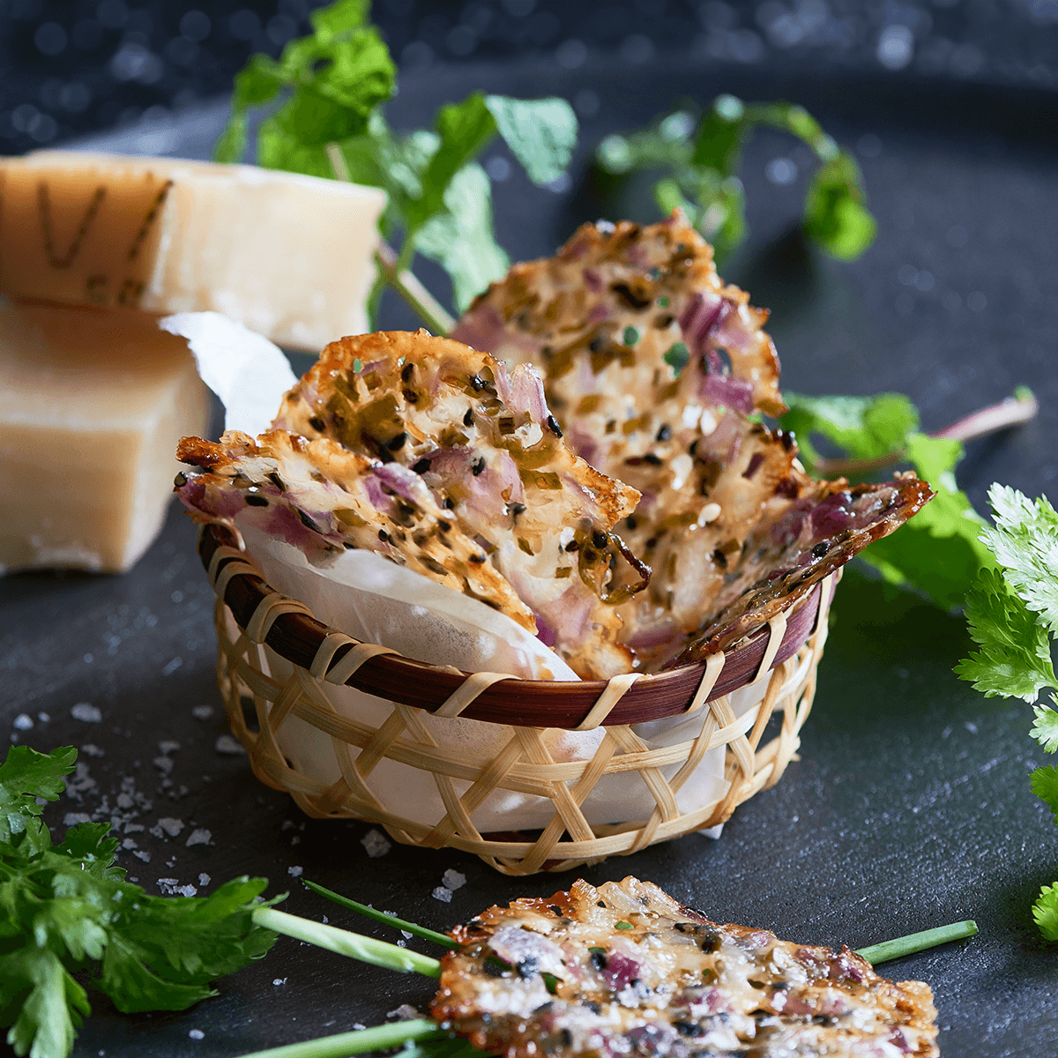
Operator: How far from the white paper liner at (425, 635) is the basket rim at (510, 691), in cm? Roughly is fine.
Robot: 2 centimeters.
Operator: What's the camera depth reading for the chive stem at (348, 943)?
a. 136 centimeters
b. 31 centimeters
c. 83 centimeters
d. 51 centimeters
Robot: b. 31 centimeters
Operator: Tell me how far into the scene the white paper liner sits, measured from the camera.
a. 33 centimeters
b. 151 centimeters
c. 322 centimeters
d. 71 centimeters
Robot: a. 33 centimeters
